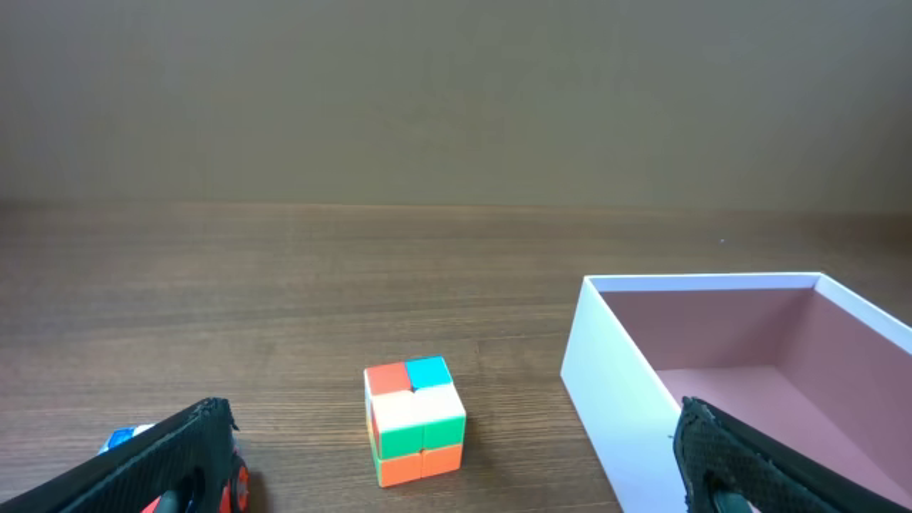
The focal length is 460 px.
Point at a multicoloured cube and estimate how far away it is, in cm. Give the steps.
Location: (413, 405)
Edges: (406, 362), (427, 477)
Apparent span = sqrt((427 - 406)**2 + (477 - 362)**2) = 117 px
Real span ~ 6.8 cm
Depth = focal length * real span / apparent span = 460 * 6.8 / 117 = 26.7 cm
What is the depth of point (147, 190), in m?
0.580
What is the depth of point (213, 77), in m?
0.523
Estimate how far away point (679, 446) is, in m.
0.094
